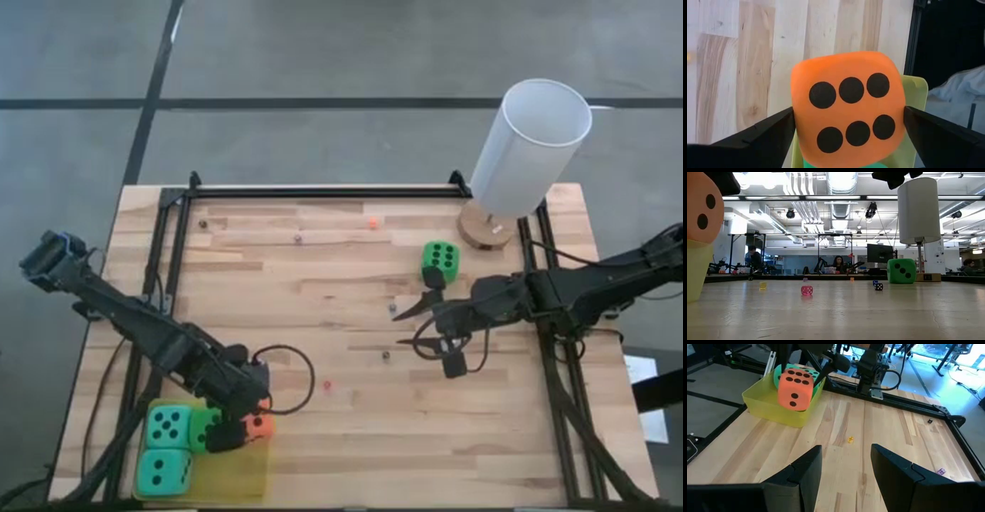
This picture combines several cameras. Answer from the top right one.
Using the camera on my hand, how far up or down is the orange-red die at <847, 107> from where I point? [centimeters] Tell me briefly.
You need 1.0 centimetres up.

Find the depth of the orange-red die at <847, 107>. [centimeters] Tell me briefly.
About 9.6 centimetres from the camera.

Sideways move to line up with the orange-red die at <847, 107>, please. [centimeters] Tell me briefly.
0.3 centimetres to the left or so.

